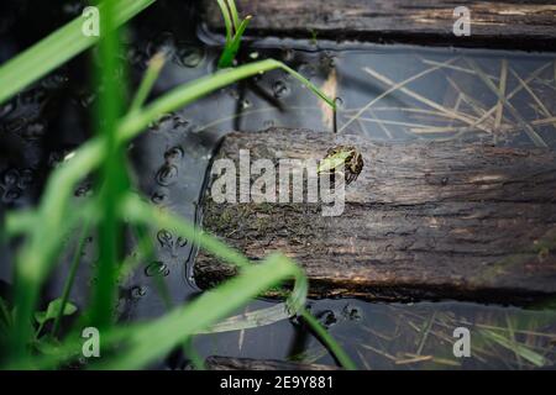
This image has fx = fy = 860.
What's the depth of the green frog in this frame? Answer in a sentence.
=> Its depth is about 986mm.
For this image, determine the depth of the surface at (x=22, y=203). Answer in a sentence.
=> It's 1051mm away.
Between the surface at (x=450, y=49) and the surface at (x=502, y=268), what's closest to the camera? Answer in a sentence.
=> It's the surface at (x=502, y=268).
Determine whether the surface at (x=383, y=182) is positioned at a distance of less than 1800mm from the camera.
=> yes
